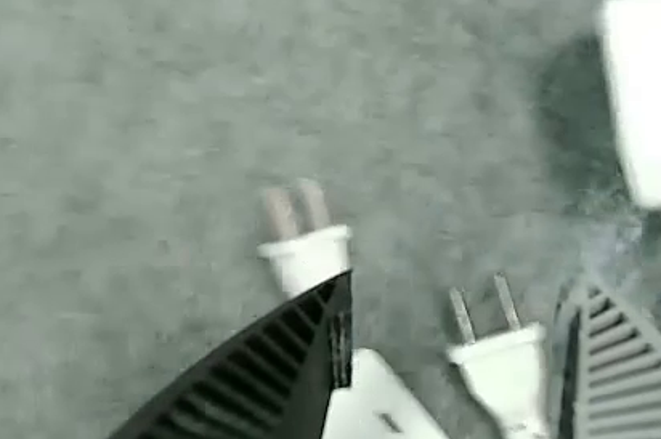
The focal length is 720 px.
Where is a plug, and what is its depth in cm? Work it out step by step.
Position in the image: (501, 366)
Edges: (466, 382), (544, 376)
Size in the image = √((544 - 466)² + (382 - 376)²) = 78 px
Physical size ≈ 2.0 cm
Distance = focal length · physical size / size in the image = 720 · 2.0 / 78 = 18.5 cm
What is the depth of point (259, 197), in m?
0.223
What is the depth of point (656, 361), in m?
0.100
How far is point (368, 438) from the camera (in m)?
0.175
